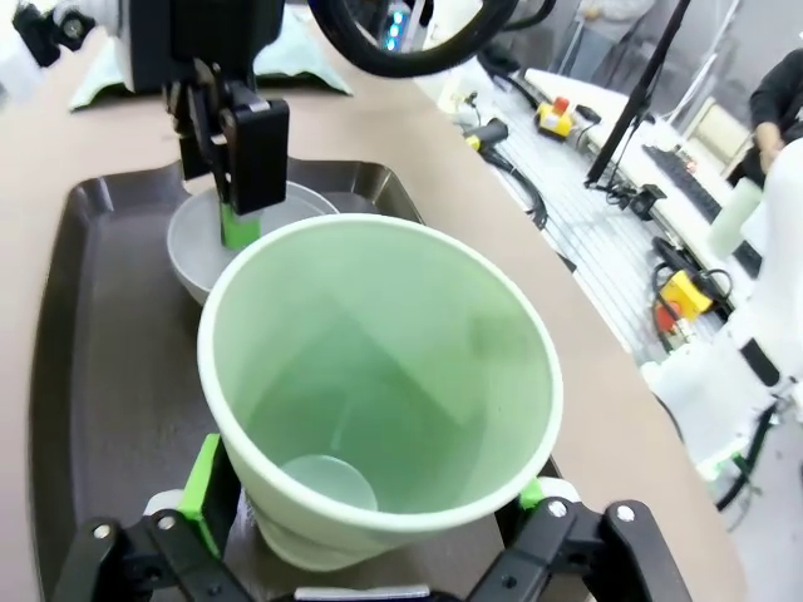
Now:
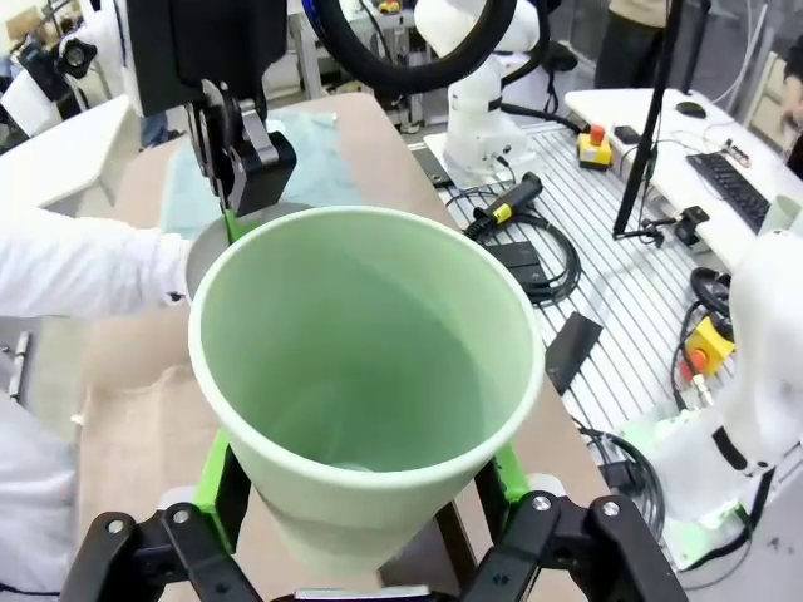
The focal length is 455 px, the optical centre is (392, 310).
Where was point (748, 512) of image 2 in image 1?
[745, 456]
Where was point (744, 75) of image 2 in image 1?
[676, 115]
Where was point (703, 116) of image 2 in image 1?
[652, 122]
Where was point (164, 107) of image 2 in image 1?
moved
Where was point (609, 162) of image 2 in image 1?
[567, 134]
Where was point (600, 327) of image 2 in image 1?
[574, 266]
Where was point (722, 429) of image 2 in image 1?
[751, 340]
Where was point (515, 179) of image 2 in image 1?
[480, 122]
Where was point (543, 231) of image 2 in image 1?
[507, 174]
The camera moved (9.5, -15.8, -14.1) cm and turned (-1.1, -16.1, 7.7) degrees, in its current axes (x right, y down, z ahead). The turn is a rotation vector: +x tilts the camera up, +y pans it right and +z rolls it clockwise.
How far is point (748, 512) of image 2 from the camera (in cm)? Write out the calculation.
Same point in image 1: (745, 456)
Lens distortion: too large to triangulate
Depth by eye ~ 44.0 cm
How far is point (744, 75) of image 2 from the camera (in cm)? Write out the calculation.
Same point in image 1: (676, 115)
Lens distortion: too large to triangulate
Depth by eye ~ 199.5 cm
